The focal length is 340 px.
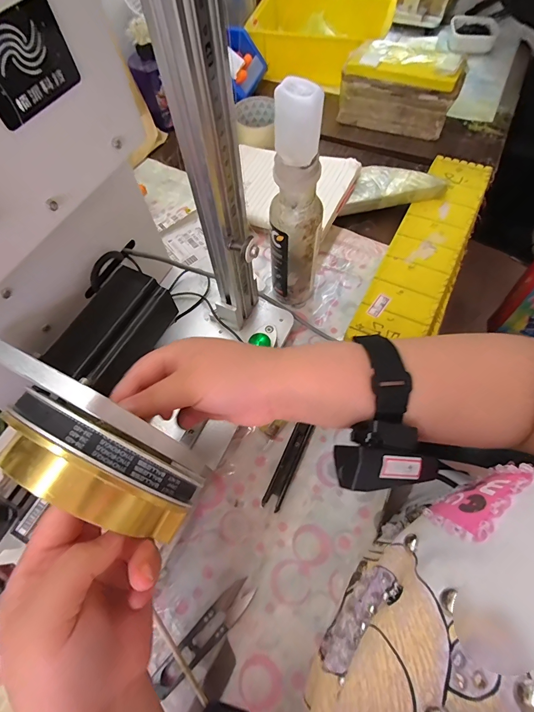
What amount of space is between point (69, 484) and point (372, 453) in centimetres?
17.7

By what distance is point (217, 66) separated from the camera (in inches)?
7.46

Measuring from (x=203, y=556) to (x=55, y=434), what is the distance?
21.8 cm

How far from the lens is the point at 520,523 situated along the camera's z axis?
0.594 feet

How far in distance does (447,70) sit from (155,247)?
1.562 feet

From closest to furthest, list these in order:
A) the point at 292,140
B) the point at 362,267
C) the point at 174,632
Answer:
the point at 292,140, the point at 174,632, the point at 362,267

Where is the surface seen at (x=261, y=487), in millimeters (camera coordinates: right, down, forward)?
(-6, 131, 340)

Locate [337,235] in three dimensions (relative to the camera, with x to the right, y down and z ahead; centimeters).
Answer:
(9.9, -16.9, 48.2)

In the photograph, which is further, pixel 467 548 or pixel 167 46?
pixel 467 548

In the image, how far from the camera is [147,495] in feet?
0.561

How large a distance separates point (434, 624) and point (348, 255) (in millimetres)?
397

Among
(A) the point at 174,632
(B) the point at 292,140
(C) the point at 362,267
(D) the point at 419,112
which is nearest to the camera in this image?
(B) the point at 292,140

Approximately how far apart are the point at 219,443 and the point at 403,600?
173 mm

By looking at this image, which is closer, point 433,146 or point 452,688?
point 452,688

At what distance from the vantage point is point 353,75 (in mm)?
508

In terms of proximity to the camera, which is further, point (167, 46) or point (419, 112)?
point (419, 112)

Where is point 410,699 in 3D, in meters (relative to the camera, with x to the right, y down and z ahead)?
(0.074, 0.177, 0.177)

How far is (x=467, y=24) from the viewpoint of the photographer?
25.31 inches

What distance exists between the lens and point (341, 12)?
637mm

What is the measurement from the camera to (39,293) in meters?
0.287

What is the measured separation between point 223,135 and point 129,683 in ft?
1.033

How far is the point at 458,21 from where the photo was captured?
65.3 cm

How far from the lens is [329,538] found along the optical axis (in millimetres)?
320
